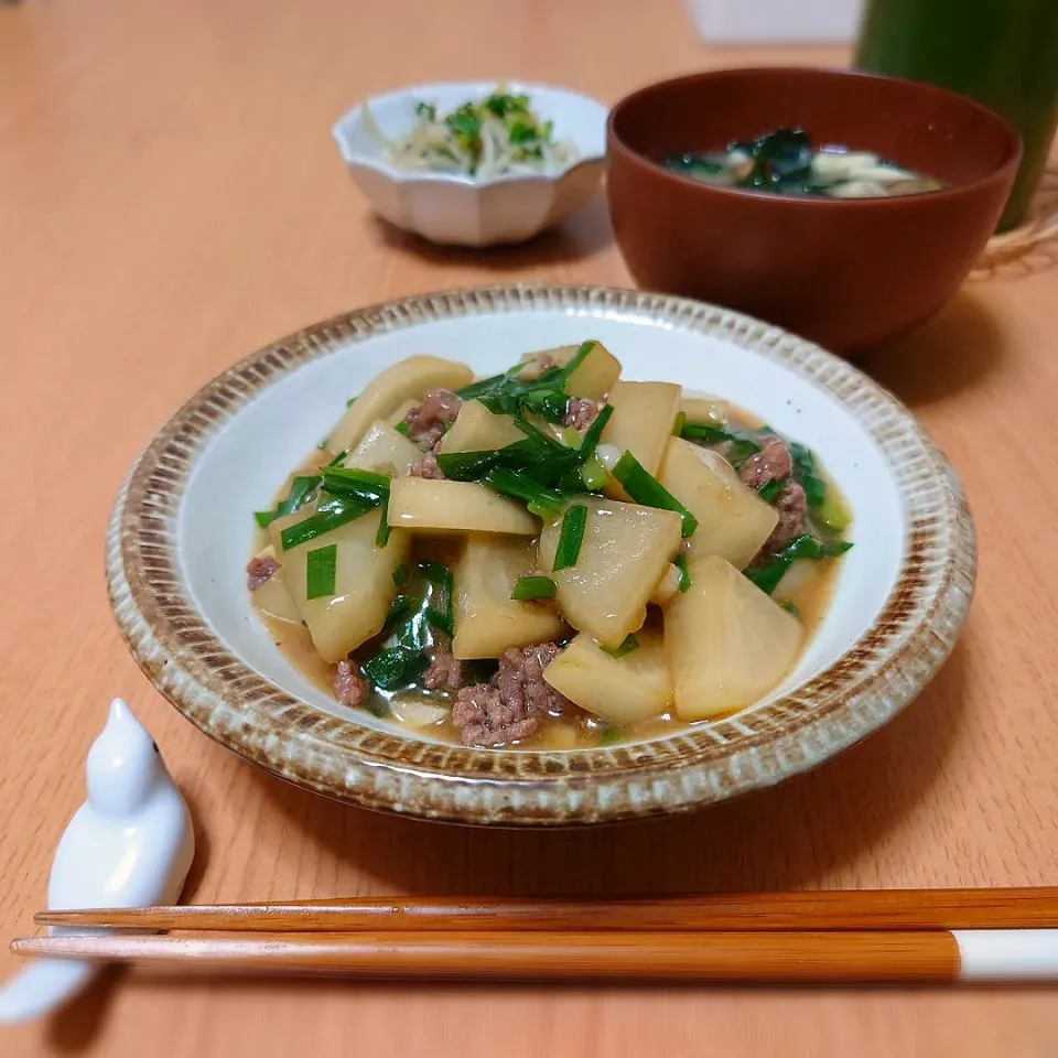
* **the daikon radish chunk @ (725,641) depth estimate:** 282 mm
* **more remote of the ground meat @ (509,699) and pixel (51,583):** Pixel (51,583)
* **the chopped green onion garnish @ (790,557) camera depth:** 321 mm
